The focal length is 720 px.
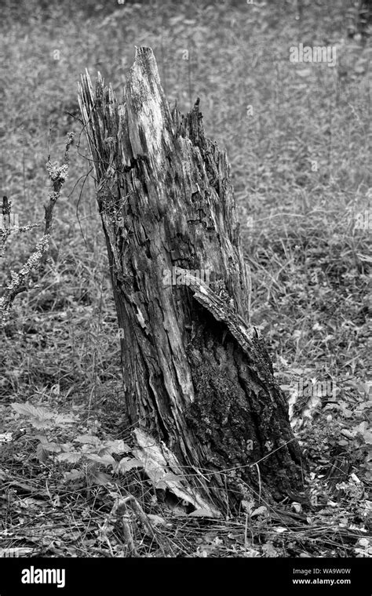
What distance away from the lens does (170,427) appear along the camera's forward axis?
3.69 metres

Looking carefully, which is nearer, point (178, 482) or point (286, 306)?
point (178, 482)

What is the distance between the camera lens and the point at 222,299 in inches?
144

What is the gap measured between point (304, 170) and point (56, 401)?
144 inches

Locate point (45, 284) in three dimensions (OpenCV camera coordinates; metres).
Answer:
(-1.12, -0.11, 5.70)

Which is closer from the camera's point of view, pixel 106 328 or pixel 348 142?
pixel 106 328

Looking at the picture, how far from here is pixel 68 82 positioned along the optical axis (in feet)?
28.9

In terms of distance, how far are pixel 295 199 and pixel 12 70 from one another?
4.65 meters

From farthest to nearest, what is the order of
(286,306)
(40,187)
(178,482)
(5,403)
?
(40,187) > (286,306) > (5,403) > (178,482)

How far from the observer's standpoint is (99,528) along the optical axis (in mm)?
3332

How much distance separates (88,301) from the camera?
561 centimetres

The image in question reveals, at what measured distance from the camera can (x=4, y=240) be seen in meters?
3.68

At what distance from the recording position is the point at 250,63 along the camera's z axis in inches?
355

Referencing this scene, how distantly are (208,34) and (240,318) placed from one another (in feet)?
25.5

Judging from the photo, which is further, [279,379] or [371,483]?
[279,379]

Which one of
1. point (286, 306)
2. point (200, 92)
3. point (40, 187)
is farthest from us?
point (200, 92)

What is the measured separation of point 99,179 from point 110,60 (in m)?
5.67

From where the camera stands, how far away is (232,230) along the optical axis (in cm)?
395

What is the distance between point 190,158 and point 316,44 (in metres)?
7.16

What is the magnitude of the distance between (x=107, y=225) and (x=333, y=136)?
4.23 meters

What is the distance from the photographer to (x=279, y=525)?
3535 mm

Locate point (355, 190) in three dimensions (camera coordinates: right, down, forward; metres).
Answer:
(1.52, -0.97, 6.48)

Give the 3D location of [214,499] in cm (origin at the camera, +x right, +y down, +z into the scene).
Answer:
(14, 102, 362)
